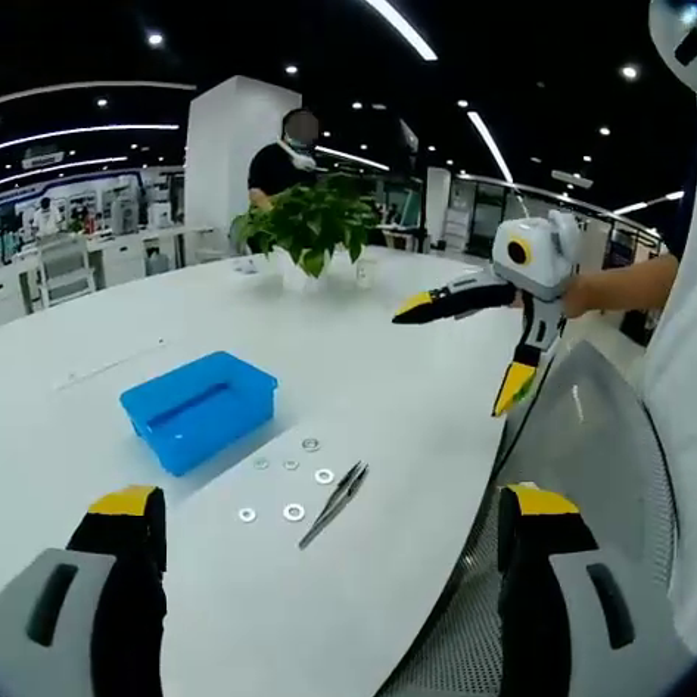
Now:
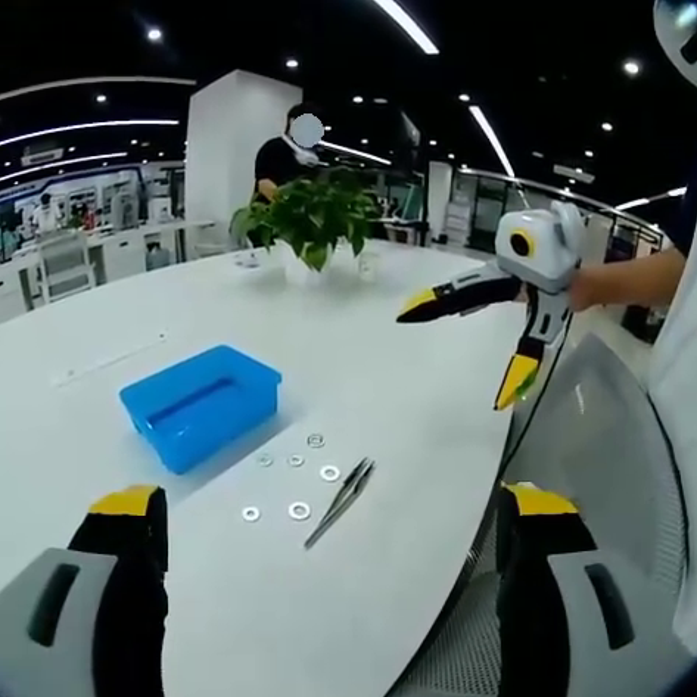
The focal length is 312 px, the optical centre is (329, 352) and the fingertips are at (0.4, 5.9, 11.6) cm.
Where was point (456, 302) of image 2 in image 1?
[451, 306]
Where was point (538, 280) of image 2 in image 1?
[534, 288]
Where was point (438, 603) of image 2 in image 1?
[429, 606]
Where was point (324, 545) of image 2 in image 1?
[318, 546]
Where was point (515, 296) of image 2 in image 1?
[510, 302]
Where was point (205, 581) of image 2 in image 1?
[203, 581]
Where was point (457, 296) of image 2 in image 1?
[453, 300]
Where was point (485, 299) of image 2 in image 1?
[480, 304]
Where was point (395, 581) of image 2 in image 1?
[387, 582]
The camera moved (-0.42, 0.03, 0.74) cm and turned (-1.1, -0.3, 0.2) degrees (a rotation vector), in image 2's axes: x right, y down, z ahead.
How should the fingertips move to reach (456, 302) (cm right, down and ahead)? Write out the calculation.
In image 1: (451, 306)
Lens distortion: small
With the camera's turn undone = (451, 306) rotated by (1.1, 0.3, -0.2) degrees = (453, 299)
Shift in x = 453 - 456 = -3 px, too small to triangulate
Depth by eye ~ 28.0 cm
Right of the camera ~ 12.2 cm
Down from the camera ~ -4.8 cm
Offset = (right, down, depth) - fingertips = (12.2, -4.8, 28.0) - (0.4, 5.9, 11.6) = (11.8, -10.7, 16.4) cm
Between the fingers? no
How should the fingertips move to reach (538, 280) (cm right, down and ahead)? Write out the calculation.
In image 1: (534, 288)
Lens distortion: too large to triangulate
Depth by eye ~ 23.2 cm
Right of the camera ~ 19.1 cm
Down from the camera ~ -6.5 cm
Offset = (right, down, depth) - fingertips = (19.1, -6.5, 23.2) - (0.4, 5.9, 11.6) = (18.7, -12.4, 11.6) cm
Between the fingers? no
